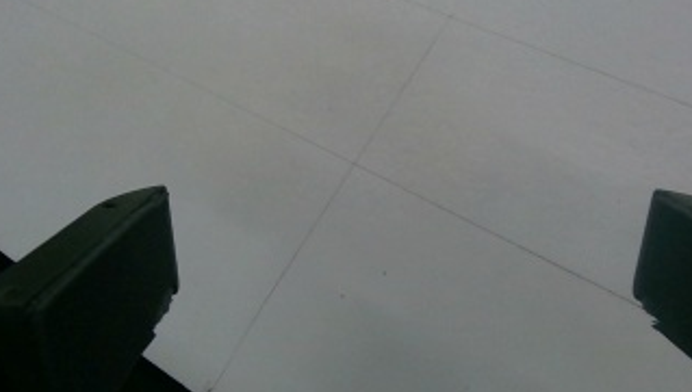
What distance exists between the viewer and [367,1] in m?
0.241

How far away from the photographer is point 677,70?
0.207 metres

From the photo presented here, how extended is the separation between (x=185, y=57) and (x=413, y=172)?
0.433 feet

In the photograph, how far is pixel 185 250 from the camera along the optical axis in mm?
202

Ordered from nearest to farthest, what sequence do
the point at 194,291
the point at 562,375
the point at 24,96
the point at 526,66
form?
the point at 562,375
the point at 194,291
the point at 526,66
the point at 24,96

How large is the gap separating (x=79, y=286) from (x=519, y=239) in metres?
0.161

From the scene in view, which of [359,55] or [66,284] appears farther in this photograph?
[359,55]

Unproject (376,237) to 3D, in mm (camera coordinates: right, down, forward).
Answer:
(13, 17, 195)

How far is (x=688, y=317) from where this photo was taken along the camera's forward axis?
81 millimetres

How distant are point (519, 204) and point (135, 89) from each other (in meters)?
0.191

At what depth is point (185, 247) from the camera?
0.203 meters

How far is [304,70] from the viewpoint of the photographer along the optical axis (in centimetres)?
22.9

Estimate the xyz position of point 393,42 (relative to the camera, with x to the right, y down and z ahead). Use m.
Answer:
(0.024, -0.076, 0.230)

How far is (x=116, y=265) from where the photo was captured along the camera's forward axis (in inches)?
2.95

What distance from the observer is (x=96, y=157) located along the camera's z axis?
0.736ft

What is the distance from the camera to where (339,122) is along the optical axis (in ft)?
0.710

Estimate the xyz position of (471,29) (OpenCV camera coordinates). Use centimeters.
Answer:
(6.2, -8.2, 22.7)

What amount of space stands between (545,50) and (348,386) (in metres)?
0.173

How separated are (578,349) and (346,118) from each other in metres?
0.133

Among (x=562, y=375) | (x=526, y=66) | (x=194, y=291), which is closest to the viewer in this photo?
(x=562, y=375)

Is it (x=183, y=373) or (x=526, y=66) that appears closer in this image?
(x=183, y=373)

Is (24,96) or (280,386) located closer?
(280,386)

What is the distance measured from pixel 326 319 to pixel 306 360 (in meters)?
0.017
